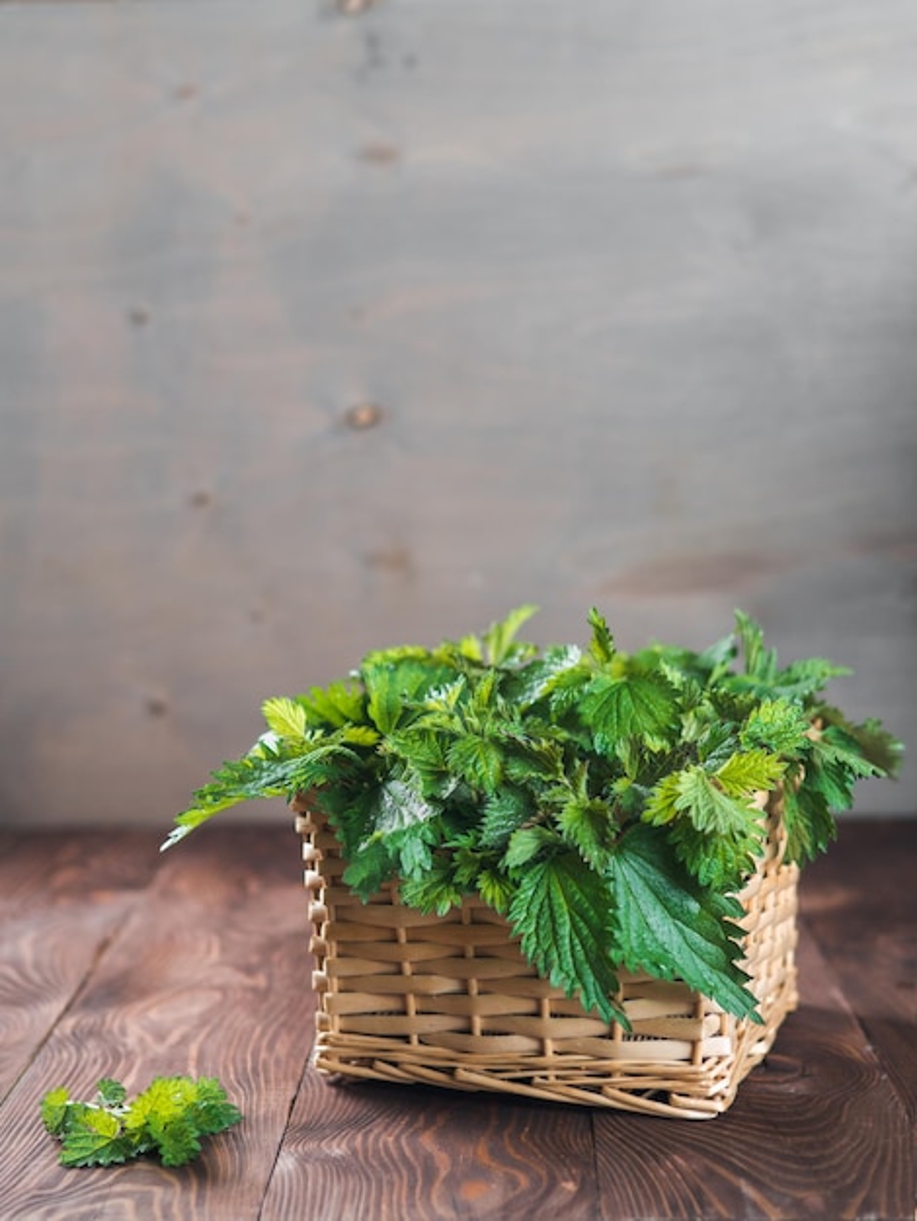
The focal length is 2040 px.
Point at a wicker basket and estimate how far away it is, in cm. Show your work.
Position in the image: (518, 1013)
Endpoints: (315, 978), (779, 1024)
Apparent span = √((779 - 315)² + (1024 - 978)²) = 466 px
Physical span ≈ 20.6 cm
Distance from the camera = focal length · physical span / apparent span = 2040 · 20.6 / 466 = 90.2 cm
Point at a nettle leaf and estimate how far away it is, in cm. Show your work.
Position in the image: (676, 923)
Endpoints: (619, 843), (756, 1019)
Apparent span = √((756 - 619)² + (1019 - 843)²) = 223 px
Physical span ≈ 9.3 cm
Distance from the camera = focal length · physical span / apparent span = 2040 · 9.3 / 223 = 85.1 cm
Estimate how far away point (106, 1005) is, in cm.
106.8
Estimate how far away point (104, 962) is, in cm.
114.0
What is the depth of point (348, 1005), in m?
0.918
